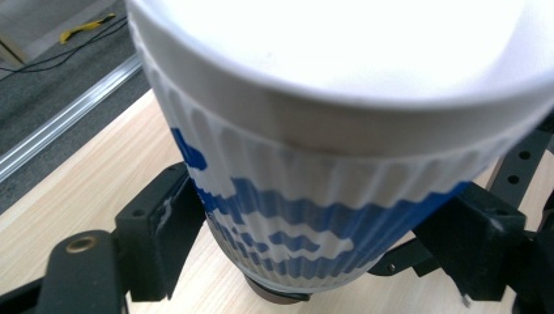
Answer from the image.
1. Estimate the camera's range to the spot at pixel x=21, y=58.
About 125.0 centimetres.
2. Tell me if the spot at pixel x=136, y=80 is beyond 200 centimetres from the camera. Answer yes or no.
no
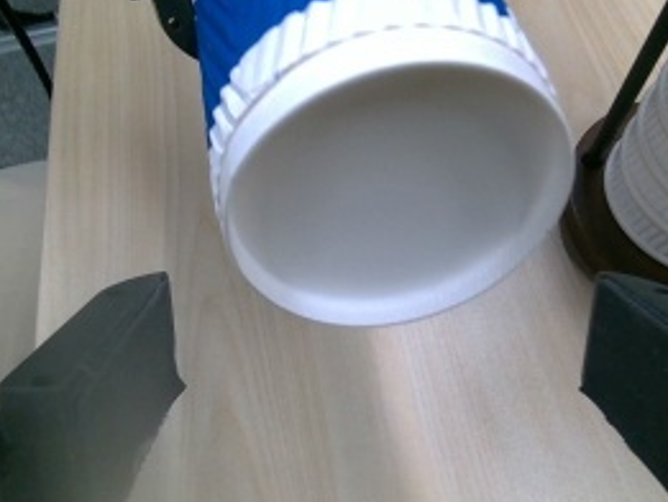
3. Estimate the camera's range to the spot at pixel x=607, y=34.
About 27.9 centimetres.
4. Tell me if the spot at pixel x=308, y=352 is beyond 34 centimetres from the camera. Answer yes or no.
no
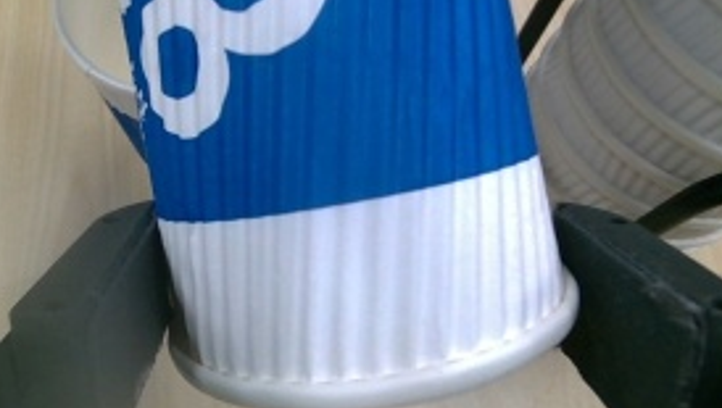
5. Estimate the camera's range to the spot at pixel x=359, y=390.
About 7.3 centimetres.
6. Tell me if the spot at pixel x=293, y=211 is beyond 5 centimetres from the camera. Answer yes or no.
yes
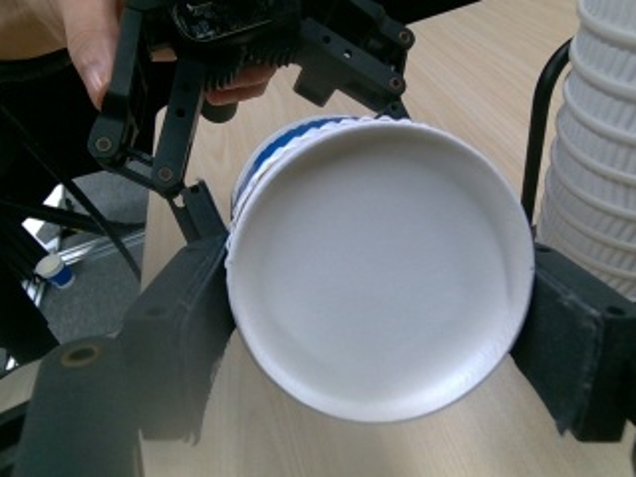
7. Estimate the camera's range to the spot at pixel x=579, y=289.
About 7.5 centimetres.
8. Tell me if the spot at pixel x=460, y=74 is beyond 62 centimetres from the camera. Answer yes or no.
no
